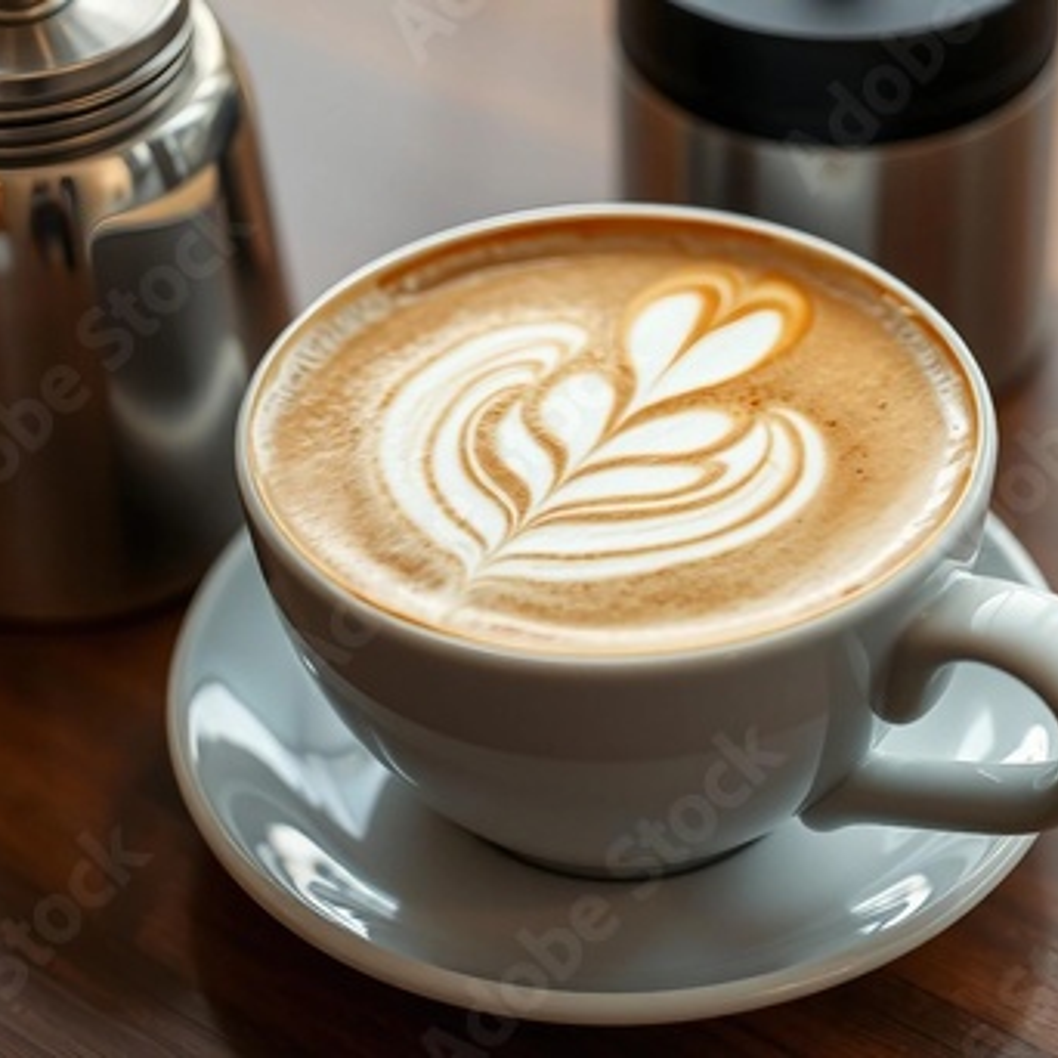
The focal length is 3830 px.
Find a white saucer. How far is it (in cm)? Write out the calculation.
Pixel: (530, 914)
Edge pixels: (190, 802), (976, 901)
Apparent size = √((976 − 190)² + (901 − 802)²) = 792 px
Actual size ≈ 11.6 cm
Depth = focal length × actual size ÷ apparent size = 3830 × 11.6 ÷ 792 = 56.1 cm
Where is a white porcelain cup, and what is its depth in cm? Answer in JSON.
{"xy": [728, 700], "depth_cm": 52.3}
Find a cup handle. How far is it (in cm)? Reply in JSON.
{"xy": [1034, 663], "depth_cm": 52.1}
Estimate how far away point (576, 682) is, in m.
0.52
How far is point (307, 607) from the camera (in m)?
0.54
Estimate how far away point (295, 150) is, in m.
0.71
